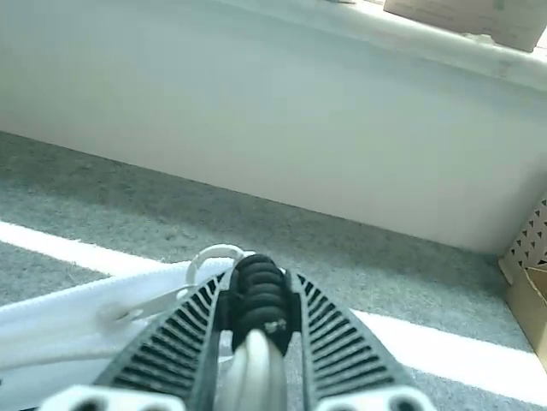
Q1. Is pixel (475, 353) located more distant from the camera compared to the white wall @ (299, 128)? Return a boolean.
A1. false

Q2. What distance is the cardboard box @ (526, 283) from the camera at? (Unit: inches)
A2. Around 17.6 inches.

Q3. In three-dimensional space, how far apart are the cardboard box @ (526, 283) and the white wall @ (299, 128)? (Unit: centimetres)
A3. It's about 32.7 centimetres.

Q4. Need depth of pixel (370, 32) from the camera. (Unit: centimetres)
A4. It's about 42.1 centimetres away.

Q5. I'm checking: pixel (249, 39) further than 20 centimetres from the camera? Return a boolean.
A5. true

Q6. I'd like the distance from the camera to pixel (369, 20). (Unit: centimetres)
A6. It's 41.4 centimetres away.

